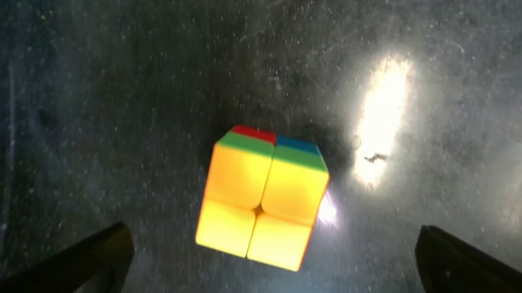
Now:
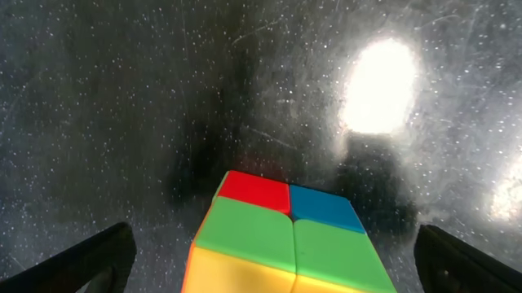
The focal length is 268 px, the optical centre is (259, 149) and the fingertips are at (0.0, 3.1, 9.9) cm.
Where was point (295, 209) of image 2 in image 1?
[278, 143]
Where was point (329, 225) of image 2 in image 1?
[297, 150]
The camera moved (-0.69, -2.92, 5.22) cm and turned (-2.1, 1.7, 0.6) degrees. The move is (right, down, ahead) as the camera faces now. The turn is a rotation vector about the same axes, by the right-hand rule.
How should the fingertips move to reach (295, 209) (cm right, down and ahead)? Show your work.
Same point in image 1: (278, 143)
Lens distortion: small
Without the rotation = (278, 143) rotated by (2.1, -1.7, -0.6) degrees = (270, 133)
Shift in y = 133 − 209 = -76 px
Pixels from centre = 133 − 149 = -16 px
Depth = (focal length × move down − pixels from centre × move ahead) / shift = (268 × (-2.92) − (-16) × 5.22) / (-76) = (-782.56 − (-83.52)) / (-76) = -699.04 / (-76) = 9.2 cm
Right of the camera = (x − centre x) × depth / focal length = (295 − 259) × 9.2 / 268 = 1.2 cm
Down from the camera = (y − centre y) × depth / focal length = (209 − 149) × 9.2 / 268 = 2.1 cm
Offset = (right, down, depth) − fingertips = (1.2, 2.1, 9.2) − (0.0, 3.1, 9.9) = (1.2, -1.0, -0.7) cm
Would closing now pinch that exact spot? maybe
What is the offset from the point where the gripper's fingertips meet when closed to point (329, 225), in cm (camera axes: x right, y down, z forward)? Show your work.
Same point in image 1: (297, 150)
Lens distortion: small
Without the rotation = (297, 150) rotated by (2.1, -1.7, -0.6) degrees = (289, 140)
Shift in y = 140 − 225 = -85 px
Pixels from centre = 140 − 149 = -9 px
Depth = (focal length × move down − pixels from centre × move ahead) / shift = (268 × (-2.92) − (-9) × 5.22) / (-85) = (-782.56 − (-46.98)) / (-85) = -735.58 / (-85) = 8.7 cm
Right of the camera = (x − centre x) × depth / focal length = (329 − 259) × 8.7 / 268 = 2.3 cm
Down from the camera = (y − centre y) × depth / focal length = (225 − 149) × 8.7 / 268 = 2.5 cm
Offset = (right, down, depth) − fingertips = (2.3, 2.5, 8.7) − (0.0, 3.1, 9.9) = (2.3, -0.6, -1.2) cm
Would closing now pinch that exact spot? maybe
